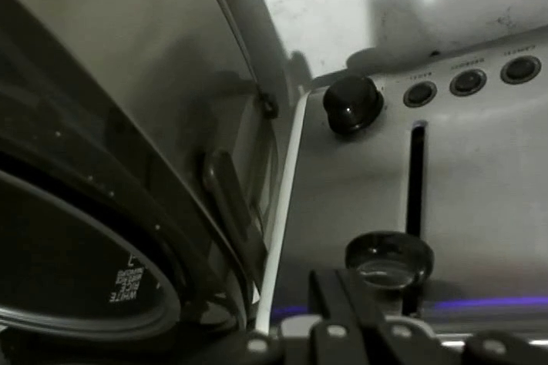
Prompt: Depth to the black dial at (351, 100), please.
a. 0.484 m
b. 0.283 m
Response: b.

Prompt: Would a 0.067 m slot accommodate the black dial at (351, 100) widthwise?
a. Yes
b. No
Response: a.

